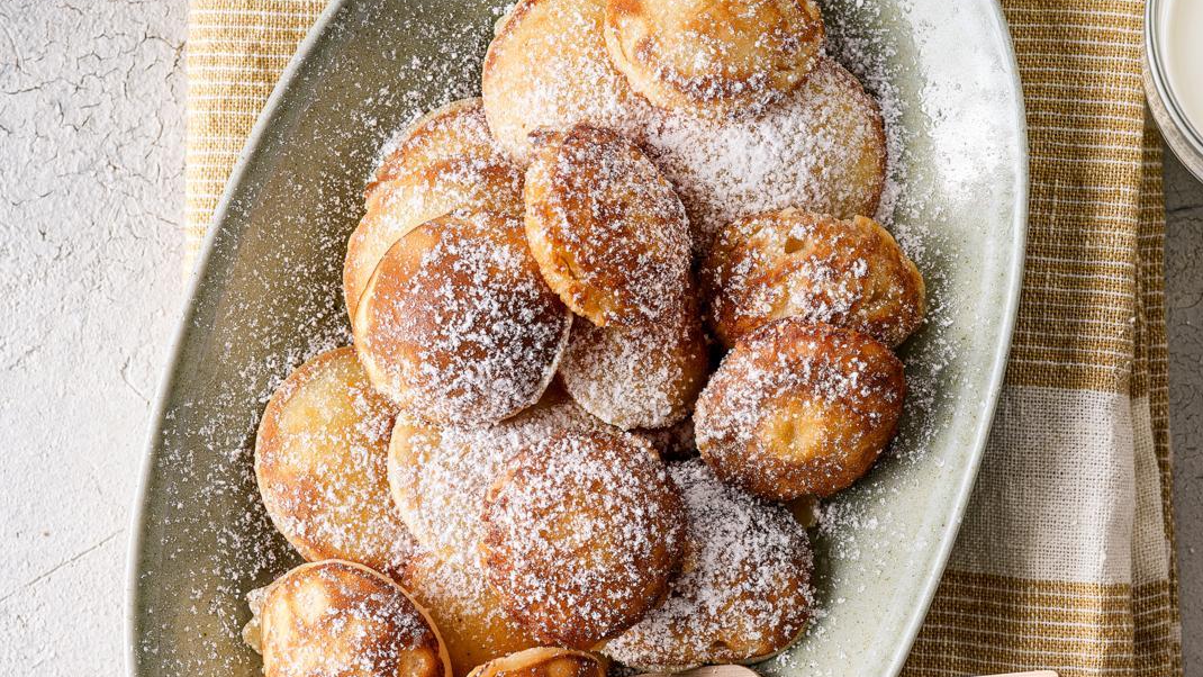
the yellow striped fabric at 1019,526 depth from viewpoint: 21 inches
the green oval plate at 291,307 to the golden brown mini pancake at 779,155 dist: 5 inches
